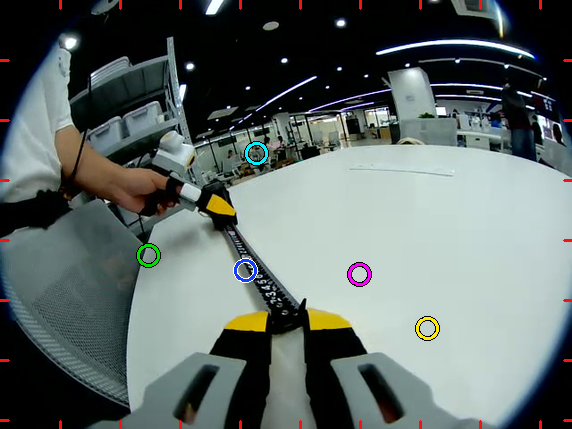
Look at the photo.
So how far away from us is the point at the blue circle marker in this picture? Somewhere near 7.8 inches.
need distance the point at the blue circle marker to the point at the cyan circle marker roughly 216.8 inches
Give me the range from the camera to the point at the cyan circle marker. The depth is 206.1 inches.
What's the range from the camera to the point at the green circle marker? I'd estimate 12.5 inches.
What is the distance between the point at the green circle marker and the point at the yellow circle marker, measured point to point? Around 17.9 inches, point to point.
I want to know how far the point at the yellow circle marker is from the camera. That's 3.2 inches.
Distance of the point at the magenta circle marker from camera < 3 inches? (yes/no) no
